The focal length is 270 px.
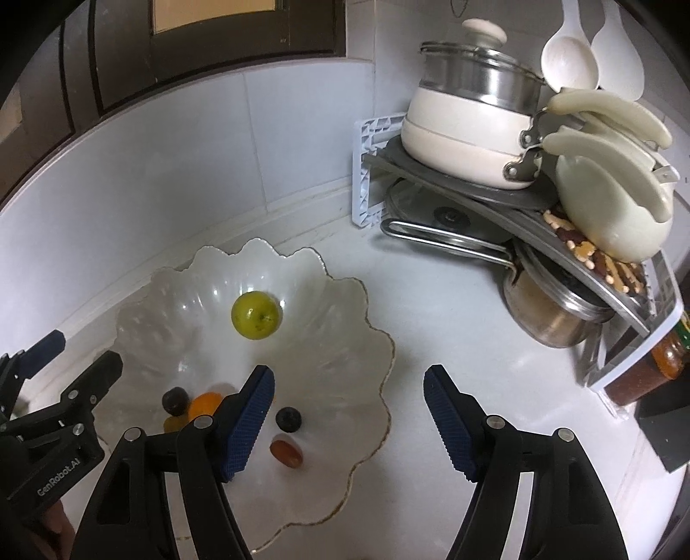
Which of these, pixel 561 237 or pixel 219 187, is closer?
pixel 561 237

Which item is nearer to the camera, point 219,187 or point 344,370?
point 344,370

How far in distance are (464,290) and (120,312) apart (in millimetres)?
408

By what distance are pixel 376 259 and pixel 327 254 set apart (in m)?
0.07

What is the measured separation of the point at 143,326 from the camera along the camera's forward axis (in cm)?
22.3

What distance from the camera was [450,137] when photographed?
20.9cm

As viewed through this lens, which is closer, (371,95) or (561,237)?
(561,237)

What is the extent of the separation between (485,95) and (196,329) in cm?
38.3

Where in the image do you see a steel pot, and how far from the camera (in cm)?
[556, 310], 21.8 cm

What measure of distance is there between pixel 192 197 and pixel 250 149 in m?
0.09

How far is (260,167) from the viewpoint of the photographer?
294 millimetres

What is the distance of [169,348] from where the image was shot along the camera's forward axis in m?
0.24

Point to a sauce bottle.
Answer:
(647, 370)

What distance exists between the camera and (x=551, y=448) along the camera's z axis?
0.06 metres

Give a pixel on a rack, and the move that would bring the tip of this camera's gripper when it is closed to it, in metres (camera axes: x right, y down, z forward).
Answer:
(519, 224), offset (0.154, -0.102, 0.070)

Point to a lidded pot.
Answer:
(474, 112)

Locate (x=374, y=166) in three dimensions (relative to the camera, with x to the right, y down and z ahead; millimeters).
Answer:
(34, -168, 315)

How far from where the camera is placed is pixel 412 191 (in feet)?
1.31

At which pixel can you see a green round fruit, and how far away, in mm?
[256, 321], 238 mm

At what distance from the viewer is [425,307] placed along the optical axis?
0.985 feet

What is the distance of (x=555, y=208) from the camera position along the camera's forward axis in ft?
0.70

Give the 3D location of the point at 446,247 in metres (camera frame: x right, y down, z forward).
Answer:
(0.105, -0.051, 0.267)
